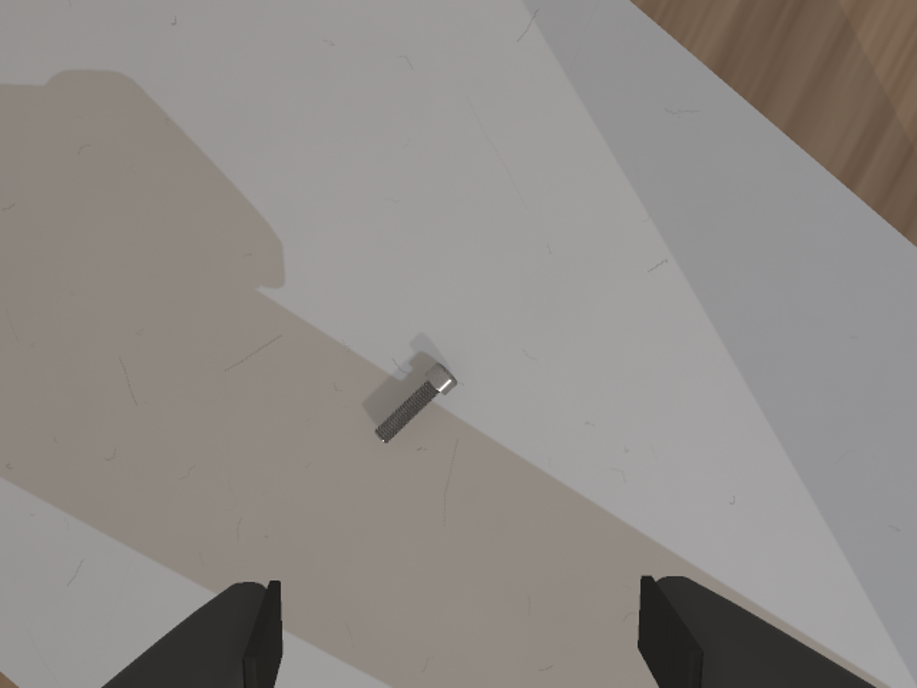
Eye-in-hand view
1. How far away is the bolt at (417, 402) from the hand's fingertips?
11.2 cm.
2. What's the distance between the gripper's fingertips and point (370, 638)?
13.6 cm.
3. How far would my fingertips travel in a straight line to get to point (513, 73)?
16.7 cm.
